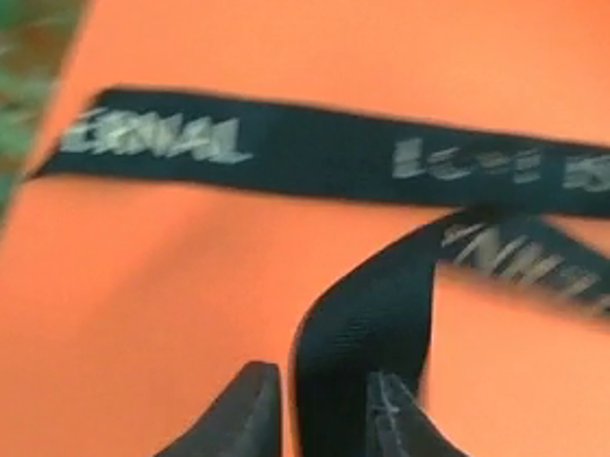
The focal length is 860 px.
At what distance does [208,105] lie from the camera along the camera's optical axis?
8.73 inches

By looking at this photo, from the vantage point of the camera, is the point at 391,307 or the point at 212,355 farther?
the point at 212,355

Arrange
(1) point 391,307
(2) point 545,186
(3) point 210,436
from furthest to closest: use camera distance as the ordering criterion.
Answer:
(2) point 545,186 > (1) point 391,307 > (3) point 210,436

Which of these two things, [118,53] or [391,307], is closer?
[391,307]

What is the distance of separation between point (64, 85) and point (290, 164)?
62 mm

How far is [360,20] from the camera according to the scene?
0.729ft

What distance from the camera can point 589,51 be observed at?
22.3 centimetres

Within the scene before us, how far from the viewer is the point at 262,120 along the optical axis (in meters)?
0.22

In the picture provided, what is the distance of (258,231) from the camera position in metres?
0.22

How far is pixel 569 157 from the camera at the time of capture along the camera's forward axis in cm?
21.4

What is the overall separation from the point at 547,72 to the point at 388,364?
0.316 ft

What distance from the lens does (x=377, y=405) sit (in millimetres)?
122

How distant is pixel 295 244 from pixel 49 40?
98mm

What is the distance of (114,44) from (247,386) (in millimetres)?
123

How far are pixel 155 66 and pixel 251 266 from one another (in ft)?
0.19

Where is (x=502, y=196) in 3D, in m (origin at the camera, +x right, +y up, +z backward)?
(0.049, 0.008, -0.213)

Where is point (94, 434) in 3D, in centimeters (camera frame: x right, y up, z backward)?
(-5.5, -5.4, -21.9)

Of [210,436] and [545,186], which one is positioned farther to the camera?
[545,186]

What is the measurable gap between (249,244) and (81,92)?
0.193 ft

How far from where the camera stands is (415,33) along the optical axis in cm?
22.2

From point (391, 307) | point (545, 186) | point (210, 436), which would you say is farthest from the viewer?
point (545, 186)

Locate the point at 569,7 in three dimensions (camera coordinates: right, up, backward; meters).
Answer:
(0.069, 0.057, -0.223)

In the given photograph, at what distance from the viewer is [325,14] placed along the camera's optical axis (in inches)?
8.75
